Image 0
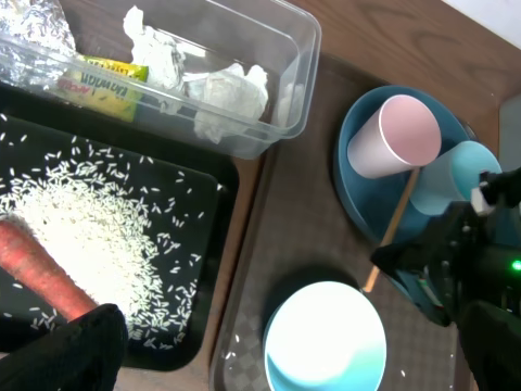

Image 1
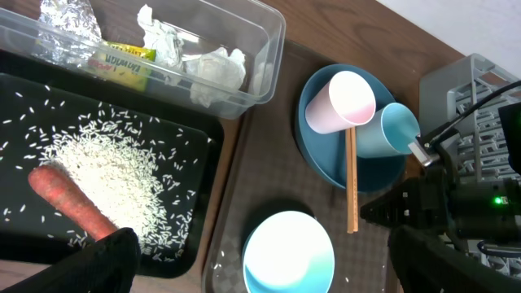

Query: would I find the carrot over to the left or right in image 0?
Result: left
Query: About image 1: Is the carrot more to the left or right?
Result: left
